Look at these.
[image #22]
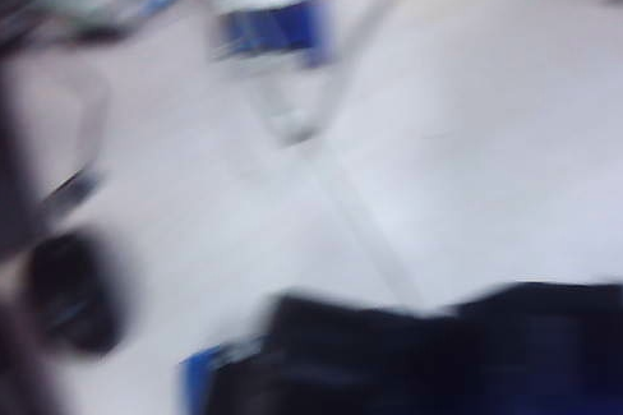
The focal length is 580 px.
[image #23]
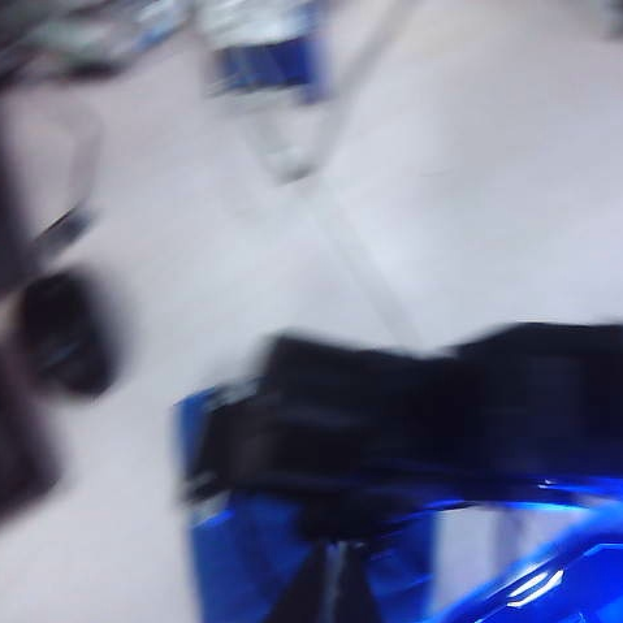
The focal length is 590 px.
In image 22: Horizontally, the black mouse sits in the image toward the left.
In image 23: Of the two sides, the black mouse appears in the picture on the left.
